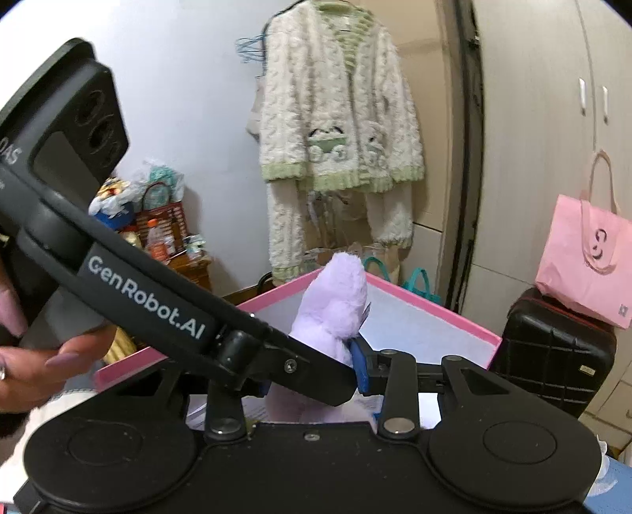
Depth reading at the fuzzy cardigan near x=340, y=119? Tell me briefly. 782 millimeters or so.
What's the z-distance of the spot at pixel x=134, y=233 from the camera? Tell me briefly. Roughly 1020 millimeters from the viewpoint.
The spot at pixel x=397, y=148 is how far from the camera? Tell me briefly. About 902 millimeters from the camera.
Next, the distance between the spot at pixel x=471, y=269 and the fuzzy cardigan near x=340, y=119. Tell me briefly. I get 647 millimeters.
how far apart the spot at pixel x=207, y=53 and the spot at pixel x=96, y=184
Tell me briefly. Somewhere around 1351 millimeters.
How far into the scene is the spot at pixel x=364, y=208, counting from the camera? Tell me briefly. I'd say 1286 millimeters.
